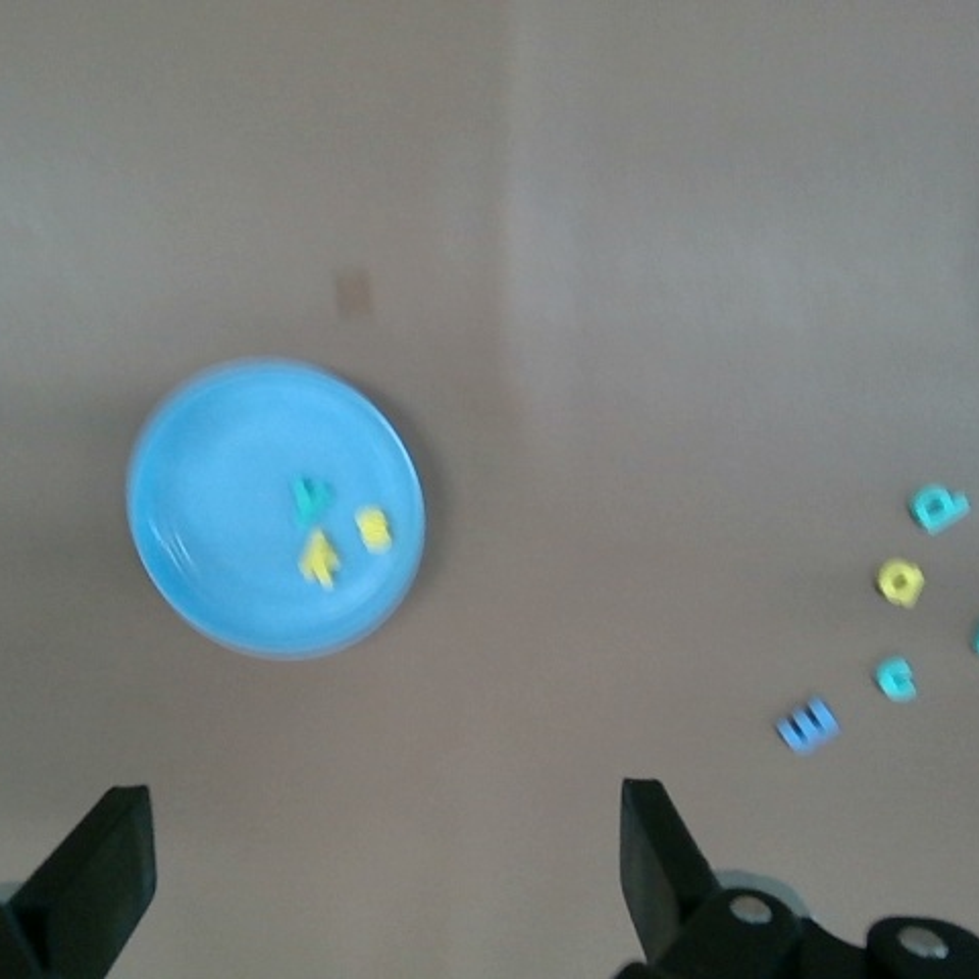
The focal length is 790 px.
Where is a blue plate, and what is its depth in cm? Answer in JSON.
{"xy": [264, 457], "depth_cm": 53.9}
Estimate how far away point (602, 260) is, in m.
0.506
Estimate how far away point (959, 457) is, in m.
0.523
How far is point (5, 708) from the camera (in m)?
0.595
